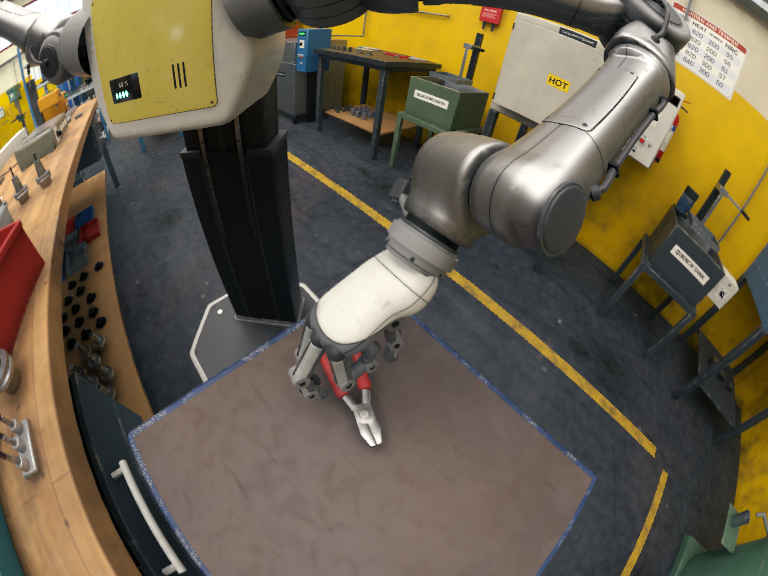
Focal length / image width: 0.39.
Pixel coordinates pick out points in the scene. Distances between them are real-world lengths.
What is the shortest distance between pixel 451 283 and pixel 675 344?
1.989 m

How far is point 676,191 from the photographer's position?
1296 millimetres

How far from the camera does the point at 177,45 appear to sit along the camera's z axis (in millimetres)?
218

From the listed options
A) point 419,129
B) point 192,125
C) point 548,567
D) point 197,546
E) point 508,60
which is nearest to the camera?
point 197,546

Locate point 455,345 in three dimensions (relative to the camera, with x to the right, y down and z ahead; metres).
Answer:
(0.335, 0.269, 1.365)

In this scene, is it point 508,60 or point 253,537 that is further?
point 508,60

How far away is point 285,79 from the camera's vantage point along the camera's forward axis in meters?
2.547

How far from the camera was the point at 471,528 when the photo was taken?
26.2 cm

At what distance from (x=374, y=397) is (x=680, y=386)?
7.811ft

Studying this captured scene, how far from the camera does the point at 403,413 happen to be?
0.352m

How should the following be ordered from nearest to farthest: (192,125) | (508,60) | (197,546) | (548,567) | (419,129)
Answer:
(197,546), (192,125), (548,567), (508,60), (419,129)

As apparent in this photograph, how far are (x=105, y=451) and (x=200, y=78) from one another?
1.822 ft

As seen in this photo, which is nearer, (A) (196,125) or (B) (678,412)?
(A) (196,125)

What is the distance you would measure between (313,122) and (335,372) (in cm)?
336.8

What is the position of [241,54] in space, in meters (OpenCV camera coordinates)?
(-0.175, -0.287, 0.262)

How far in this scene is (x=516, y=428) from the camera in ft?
1.148

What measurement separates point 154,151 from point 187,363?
2708 mm

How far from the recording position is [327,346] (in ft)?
0.796

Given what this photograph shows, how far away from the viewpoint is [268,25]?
237 mm

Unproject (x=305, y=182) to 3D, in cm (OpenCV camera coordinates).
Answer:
(-58.2, -78.2, 208.7)

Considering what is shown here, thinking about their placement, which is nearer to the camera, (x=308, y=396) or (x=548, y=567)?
(x=308, y=396)

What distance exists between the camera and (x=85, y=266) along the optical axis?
1061 mm

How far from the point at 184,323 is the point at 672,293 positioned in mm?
2605
